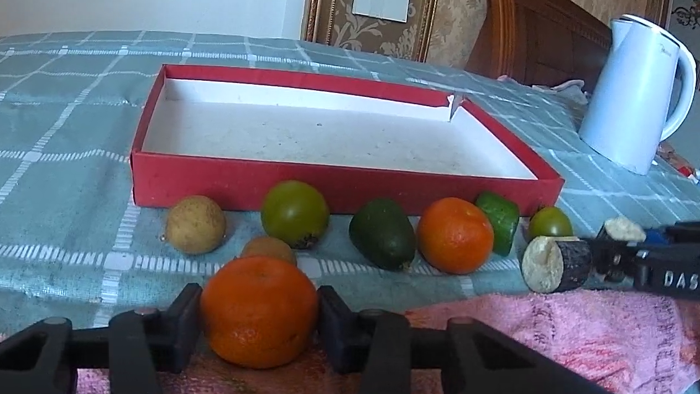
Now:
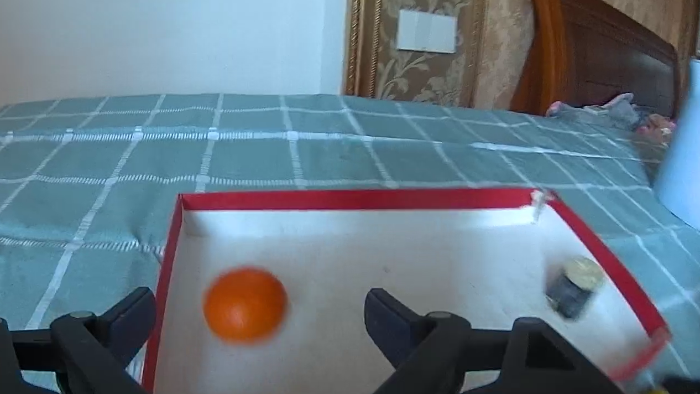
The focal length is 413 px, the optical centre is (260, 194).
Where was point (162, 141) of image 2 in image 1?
[144, 56]
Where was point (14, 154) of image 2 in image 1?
[15, 61]
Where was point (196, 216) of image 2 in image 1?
[175, 85]
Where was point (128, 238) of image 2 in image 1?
[119, 99]
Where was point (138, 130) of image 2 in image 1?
[124, 48]
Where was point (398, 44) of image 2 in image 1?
[354, 9]
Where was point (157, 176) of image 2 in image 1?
[141, 72]
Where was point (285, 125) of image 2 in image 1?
[246, 52]
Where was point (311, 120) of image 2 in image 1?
[269, 52]
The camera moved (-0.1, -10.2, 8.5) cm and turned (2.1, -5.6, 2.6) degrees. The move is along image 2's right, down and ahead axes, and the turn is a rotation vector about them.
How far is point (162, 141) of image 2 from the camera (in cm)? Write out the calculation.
Match in image 1: (144, 56)
Lens distortion: too large to triangulate
Estimated depth ≈ 45.4 cm
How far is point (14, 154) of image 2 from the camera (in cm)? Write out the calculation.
Match in image 1: (15, 61)
Lens distortion: too large to triangulate
Estimated depth ≈ 42.2 cm
